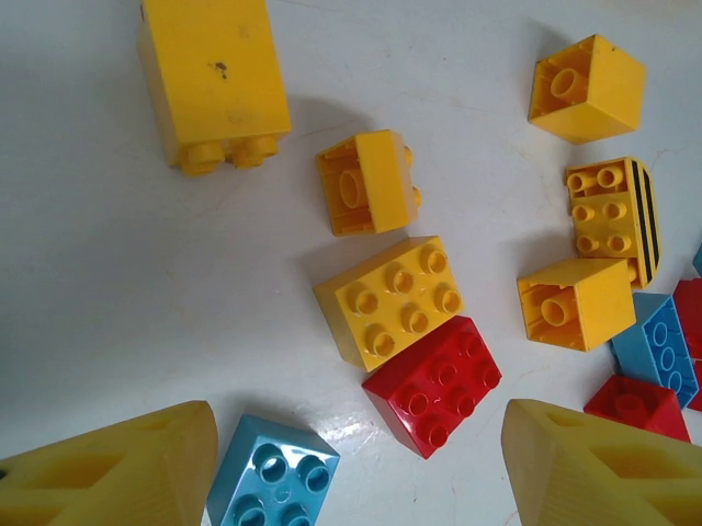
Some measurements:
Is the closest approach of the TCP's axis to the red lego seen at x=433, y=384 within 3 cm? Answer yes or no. no
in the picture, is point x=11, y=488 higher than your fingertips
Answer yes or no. no
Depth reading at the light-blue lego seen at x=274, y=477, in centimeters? 13.3 cm
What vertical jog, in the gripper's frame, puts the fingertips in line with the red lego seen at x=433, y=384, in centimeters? down 4.0 cm
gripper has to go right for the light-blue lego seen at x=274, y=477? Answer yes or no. no
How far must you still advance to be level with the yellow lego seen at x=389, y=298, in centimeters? 6.3 cm
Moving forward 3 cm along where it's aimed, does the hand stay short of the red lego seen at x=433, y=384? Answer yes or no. yes
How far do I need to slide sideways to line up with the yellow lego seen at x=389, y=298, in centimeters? right 1.2 cm
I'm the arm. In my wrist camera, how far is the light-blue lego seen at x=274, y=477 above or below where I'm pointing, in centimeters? down 4.6 cm
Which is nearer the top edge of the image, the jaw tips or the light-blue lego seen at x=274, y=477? the jaw tips
